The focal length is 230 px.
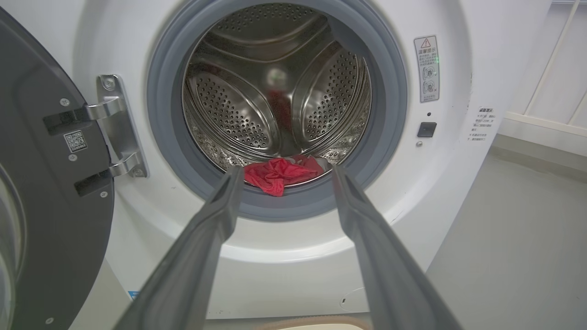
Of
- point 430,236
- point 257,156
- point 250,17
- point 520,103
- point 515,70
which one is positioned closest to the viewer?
point 515,70

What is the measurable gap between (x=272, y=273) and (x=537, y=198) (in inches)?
48.73

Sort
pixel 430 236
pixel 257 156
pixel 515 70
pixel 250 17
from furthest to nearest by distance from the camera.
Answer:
pixel 257 156 → pixel 250 17 → pixel 430 236 → pixel 515 70

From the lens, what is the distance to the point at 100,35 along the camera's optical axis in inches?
9.30

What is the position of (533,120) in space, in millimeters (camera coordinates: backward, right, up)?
(-1276, 1454, 232)

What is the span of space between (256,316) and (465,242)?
0.706 m

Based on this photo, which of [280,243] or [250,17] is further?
[250,17]

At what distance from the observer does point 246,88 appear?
0.636 m

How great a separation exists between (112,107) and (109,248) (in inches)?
10.00

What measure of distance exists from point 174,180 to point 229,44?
16.15 inches

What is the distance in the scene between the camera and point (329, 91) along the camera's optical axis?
672 mm

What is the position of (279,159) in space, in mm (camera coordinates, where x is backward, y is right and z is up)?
(-492, -25, 0)

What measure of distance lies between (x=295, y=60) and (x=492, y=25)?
1.476ft

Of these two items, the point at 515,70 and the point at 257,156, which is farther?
the point at 257,156

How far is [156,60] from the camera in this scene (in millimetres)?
253

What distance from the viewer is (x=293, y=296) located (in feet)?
1.532

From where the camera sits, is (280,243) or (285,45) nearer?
(280,243)

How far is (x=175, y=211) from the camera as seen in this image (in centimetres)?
36.2

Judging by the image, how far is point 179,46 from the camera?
0.248m

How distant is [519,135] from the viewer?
1360 mm

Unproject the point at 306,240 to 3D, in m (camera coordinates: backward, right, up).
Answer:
(-0.408, 0.026, -0.148)

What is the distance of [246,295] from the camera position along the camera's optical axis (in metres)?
0.455

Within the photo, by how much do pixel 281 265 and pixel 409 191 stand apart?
255 millimetres
